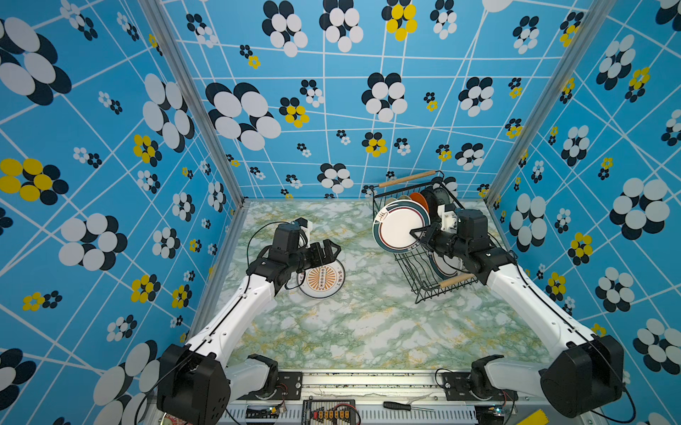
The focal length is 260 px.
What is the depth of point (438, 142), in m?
1.04
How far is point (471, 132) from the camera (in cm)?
99.9
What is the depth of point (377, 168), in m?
1.14
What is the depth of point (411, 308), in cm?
90.3
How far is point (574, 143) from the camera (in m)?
0.80
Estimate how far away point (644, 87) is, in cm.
61.1
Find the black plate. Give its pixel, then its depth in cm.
(429, 194), 103.9 cm
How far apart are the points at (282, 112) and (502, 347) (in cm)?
107.7
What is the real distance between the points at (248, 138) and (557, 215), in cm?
113.1
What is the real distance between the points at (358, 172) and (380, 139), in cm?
18.2
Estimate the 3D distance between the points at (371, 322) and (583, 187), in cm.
76.1
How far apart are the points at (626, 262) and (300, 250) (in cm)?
82.5
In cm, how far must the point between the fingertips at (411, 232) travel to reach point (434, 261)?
26.3
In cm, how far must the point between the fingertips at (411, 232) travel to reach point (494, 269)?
28.7
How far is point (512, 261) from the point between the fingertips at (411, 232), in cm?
29.4
